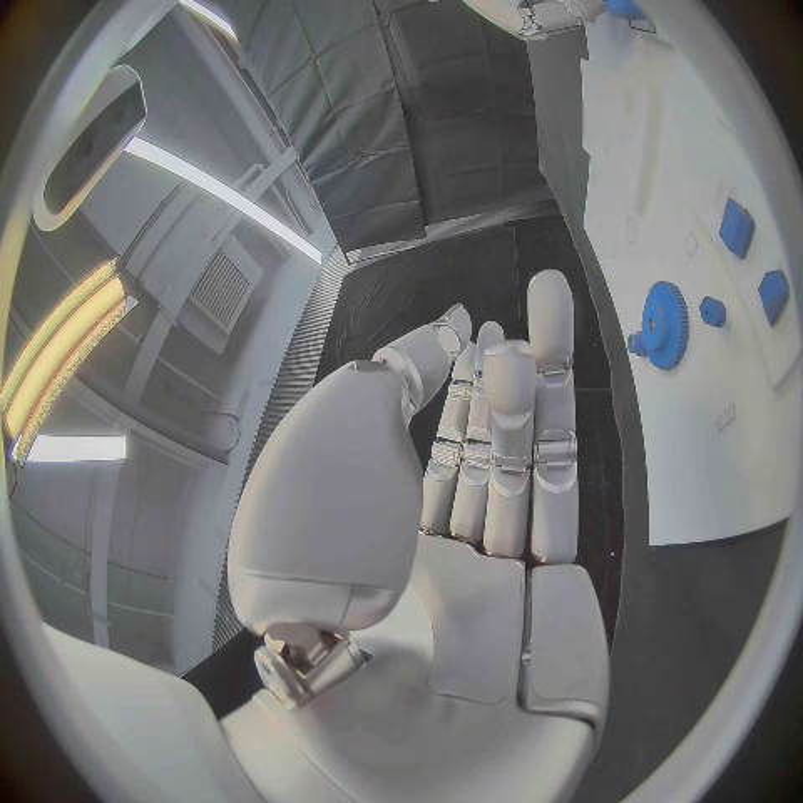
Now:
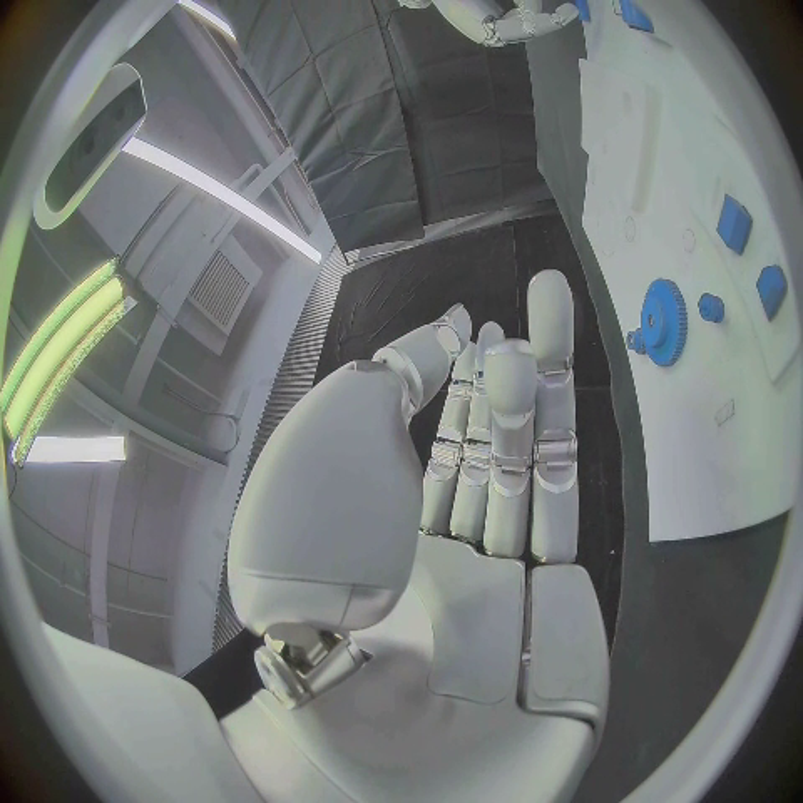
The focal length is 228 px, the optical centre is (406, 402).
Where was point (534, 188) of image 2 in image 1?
[535, 188]
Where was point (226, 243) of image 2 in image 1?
[227, 242]
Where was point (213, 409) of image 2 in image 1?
[214, 408]
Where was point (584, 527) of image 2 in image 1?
[584, 528]
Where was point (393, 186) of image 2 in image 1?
[395, 186]
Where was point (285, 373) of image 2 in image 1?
[286, 373]
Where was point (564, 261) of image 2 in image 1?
[565, 262]
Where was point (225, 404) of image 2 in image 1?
[225, 403]
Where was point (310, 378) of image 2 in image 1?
[310, 378]
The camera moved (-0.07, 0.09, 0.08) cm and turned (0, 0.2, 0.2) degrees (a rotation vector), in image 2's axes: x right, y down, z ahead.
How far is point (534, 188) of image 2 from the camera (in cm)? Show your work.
Match in image 1: (535, 188)
Lens distortion: too large to triangulate
Depth ≈ 80.1 cm
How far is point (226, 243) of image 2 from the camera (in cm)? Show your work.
Match in image 1: (227, 242)
Lens distortion: too large to triangulate
Depth ≈ 124.1 cm
